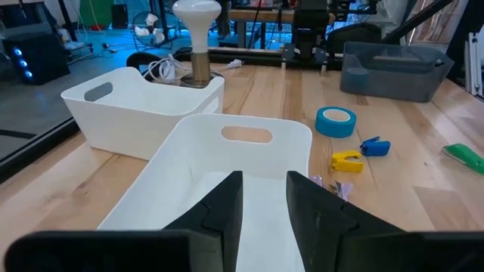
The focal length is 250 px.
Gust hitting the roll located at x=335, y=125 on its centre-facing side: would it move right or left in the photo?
right
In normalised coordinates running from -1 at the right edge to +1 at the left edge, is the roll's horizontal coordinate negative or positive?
negative
